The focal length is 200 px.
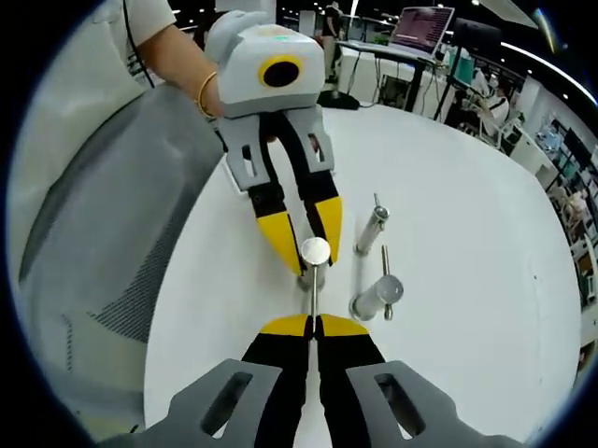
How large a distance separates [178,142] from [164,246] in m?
0.150

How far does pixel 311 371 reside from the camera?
13.4cm

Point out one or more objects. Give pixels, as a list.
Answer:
- thin cotter pin [314, 285]

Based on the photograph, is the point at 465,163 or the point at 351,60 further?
the point at 351,60

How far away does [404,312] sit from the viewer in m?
0.164

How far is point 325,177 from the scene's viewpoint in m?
0.143

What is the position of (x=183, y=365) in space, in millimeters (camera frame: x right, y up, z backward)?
(-116, -128, -123)

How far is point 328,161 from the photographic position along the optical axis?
0.475 feet

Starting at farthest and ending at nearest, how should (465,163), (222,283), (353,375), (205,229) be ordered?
(465,163) > (205,229) > (222,283) > (353,375)

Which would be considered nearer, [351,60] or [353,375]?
[353,375]

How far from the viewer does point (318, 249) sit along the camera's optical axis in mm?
126

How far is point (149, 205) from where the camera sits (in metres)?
0.191

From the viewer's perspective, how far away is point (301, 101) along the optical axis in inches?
5.09

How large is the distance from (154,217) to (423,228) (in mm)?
345

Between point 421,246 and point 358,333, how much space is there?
166mm

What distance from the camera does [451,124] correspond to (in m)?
1.513

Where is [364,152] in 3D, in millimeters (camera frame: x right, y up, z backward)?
(91, 123, -297)
